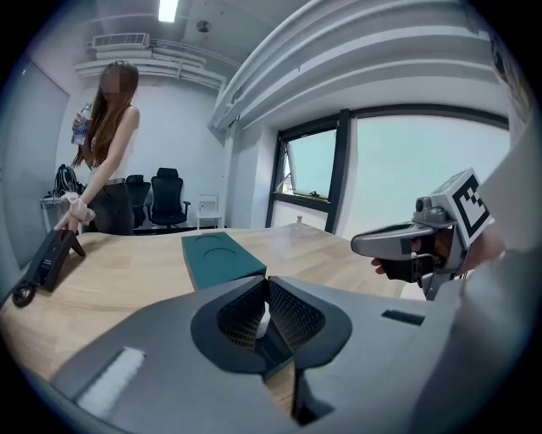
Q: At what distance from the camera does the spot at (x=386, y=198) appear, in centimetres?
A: 77.5 cm.
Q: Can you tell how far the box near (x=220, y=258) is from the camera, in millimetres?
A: 286 mm.
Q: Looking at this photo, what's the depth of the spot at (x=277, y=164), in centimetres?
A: 166.3 cm.
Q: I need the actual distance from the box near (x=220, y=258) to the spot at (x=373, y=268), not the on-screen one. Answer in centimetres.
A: 55.8 cm.
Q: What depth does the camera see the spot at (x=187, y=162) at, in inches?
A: 75.2 in.
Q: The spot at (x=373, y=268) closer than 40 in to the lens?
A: Yep.
